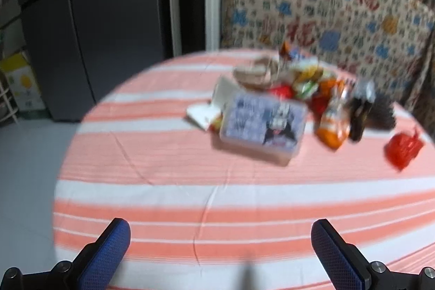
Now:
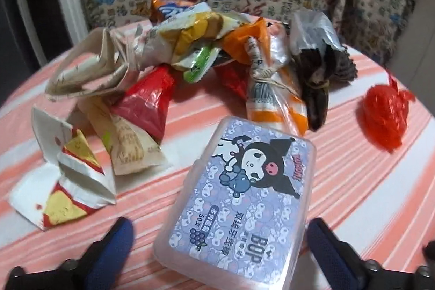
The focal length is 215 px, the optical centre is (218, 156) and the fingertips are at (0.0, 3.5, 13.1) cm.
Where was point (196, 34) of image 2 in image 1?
[308, 75]
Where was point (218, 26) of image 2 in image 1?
[320, 74]
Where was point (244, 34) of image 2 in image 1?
[332, 84]
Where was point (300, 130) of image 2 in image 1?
[344, 137]
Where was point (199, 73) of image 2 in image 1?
[304, 95]
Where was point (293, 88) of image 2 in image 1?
[346, 115]
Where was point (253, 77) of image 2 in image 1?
[329, 104]
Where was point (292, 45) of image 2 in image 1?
[351, 93]
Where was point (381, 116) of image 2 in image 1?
[395, 147]
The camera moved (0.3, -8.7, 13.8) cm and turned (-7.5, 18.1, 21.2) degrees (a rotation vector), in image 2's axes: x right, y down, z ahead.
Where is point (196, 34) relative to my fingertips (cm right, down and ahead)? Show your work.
Same point in image 1: (308, 75)
Lens distortion: too large to triangulate
Estimated depth ≈ 13.7 cm
Right of the camera ≈ -1.6 cm
Down from the camera ≈ -8.8 cm
From the fingertips = (right, down, depth) − fingertips = (-1.6, -8.8, 13.7) − (0.0, 3.5, 13.1) = (-1.6, -12.3, 0.6) cm
Between the fingers? no
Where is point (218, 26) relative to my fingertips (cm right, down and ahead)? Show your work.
Same point in image 1: (320, 74)
Lens distortion: too large to triangulate
Estimated depth ≈ 14.0 cm
Right of the camera ≈ 0.0 cm
Down from the camera ≈ -9.8 cm
From the fingertips = (right, down, depth) − fingertips = (0.0, -9.8, 14.0) − (0.0, 3.5, 13.1) = (0.0, -13.3, 0.9) cm
Between the fingers? no
